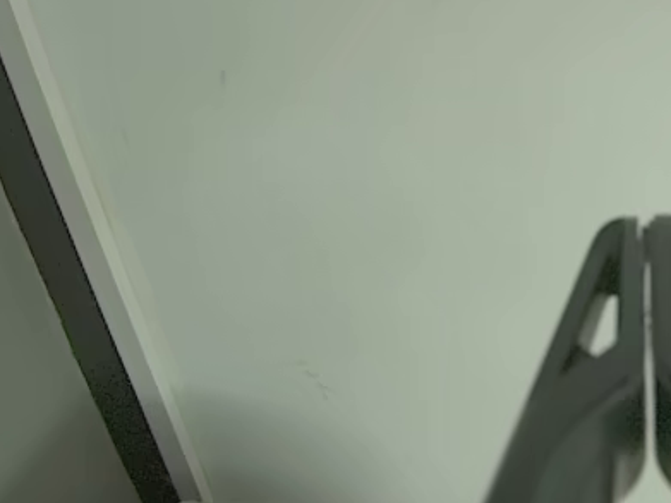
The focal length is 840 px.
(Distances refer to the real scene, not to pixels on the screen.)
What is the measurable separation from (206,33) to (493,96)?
20.8 centimetres

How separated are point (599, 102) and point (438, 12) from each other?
0.423ft

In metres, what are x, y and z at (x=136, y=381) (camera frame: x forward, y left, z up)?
(0.866, 0.169, -0.116)

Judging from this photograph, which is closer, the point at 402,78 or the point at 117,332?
the point at 402,78

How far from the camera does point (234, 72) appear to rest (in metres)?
0.66

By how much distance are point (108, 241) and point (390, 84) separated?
0.29 metres

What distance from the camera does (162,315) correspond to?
2.715ft

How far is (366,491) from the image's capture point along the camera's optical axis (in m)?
0.90

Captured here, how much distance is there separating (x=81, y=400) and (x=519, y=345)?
0.41m

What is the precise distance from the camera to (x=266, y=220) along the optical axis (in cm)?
73.0

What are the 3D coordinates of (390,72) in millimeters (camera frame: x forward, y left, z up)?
(615, -37, 128)

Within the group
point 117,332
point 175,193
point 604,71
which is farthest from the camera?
point 117,332

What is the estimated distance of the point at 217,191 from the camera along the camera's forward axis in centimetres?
72.8

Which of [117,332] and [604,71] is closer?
[604,71]

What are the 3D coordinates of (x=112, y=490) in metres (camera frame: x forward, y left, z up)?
(0.939, 0.203, -0.229)

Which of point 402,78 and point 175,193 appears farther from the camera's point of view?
point 175,193

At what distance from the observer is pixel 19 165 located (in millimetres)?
759

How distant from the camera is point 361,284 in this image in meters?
0.74

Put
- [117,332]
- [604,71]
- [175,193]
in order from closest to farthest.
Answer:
[604,71] → [175,193] → [117,332]

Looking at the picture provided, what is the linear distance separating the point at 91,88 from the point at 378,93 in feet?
0.71

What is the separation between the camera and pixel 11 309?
2.621ft

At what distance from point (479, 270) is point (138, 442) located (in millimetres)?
409

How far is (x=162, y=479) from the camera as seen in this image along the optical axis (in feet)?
3.12
